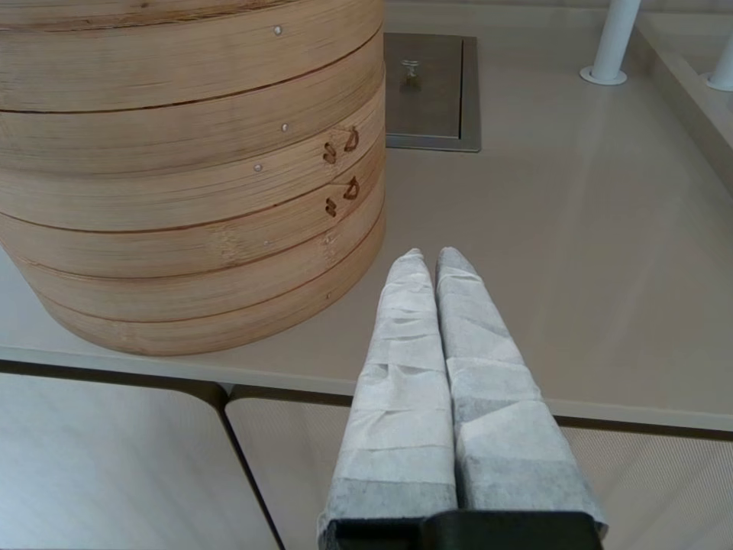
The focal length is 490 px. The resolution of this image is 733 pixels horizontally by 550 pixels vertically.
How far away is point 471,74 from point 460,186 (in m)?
0.202

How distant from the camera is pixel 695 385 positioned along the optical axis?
0.253 meters

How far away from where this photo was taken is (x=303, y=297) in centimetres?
27.2

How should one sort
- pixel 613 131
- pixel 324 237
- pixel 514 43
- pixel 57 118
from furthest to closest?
pixel 514 43
pixel 613 131
pixel 324 237
pixel 57 118

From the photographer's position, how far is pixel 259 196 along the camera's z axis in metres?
0.217

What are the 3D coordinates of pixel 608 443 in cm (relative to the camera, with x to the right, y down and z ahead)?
(14.1, 9.8, 27.9)

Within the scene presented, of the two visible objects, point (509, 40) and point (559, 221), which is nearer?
point (559, 221)

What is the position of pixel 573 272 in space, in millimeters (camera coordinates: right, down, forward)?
(134, -2, 312)

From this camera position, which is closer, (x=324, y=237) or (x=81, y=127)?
(x=81, y=127)

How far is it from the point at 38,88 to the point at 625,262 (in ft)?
1.056

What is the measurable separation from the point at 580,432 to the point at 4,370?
1.124ft

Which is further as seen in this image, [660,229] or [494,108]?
[494,108]

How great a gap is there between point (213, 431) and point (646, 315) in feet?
0.910

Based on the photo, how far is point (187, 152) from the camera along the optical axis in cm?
19.0

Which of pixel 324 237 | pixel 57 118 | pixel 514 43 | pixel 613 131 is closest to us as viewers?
pixel 57 118

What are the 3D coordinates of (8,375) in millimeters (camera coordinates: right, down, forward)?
(-215, 60, 303)

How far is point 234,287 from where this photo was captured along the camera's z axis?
0.802 feet

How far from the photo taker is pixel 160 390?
0.286 metres

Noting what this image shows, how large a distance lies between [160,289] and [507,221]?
0.234 metres

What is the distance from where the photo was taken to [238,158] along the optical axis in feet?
0.660

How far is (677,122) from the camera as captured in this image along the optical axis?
43.0 cm

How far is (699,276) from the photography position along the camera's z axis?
0.304m

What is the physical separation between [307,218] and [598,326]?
180 millimetres
